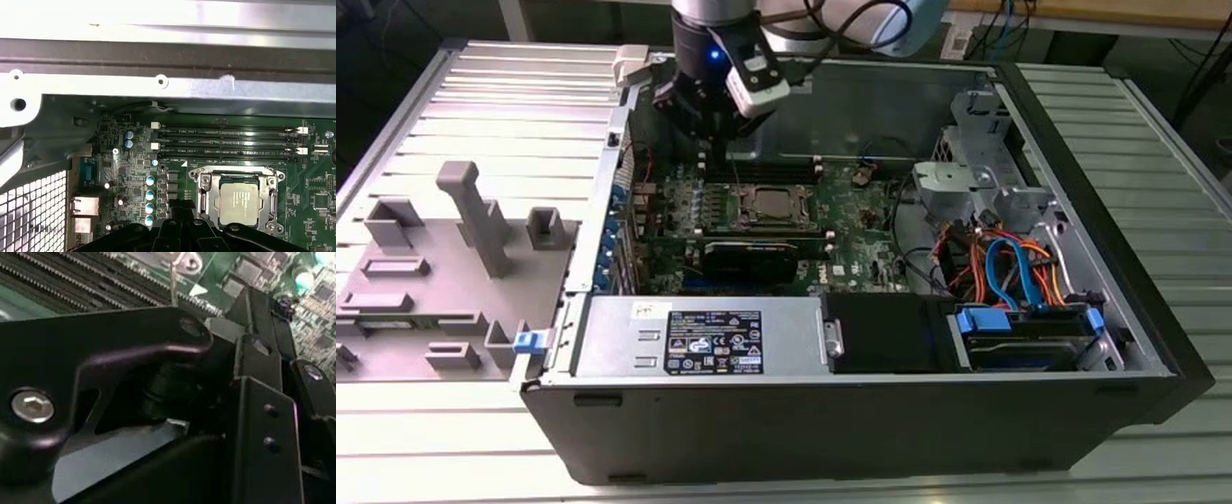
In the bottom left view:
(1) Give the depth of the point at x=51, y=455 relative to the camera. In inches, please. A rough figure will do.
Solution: Approx. 3 in
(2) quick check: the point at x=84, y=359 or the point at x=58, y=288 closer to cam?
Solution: The point at x=84, y=359
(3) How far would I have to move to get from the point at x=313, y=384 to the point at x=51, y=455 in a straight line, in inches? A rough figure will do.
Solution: Approx. 3 in
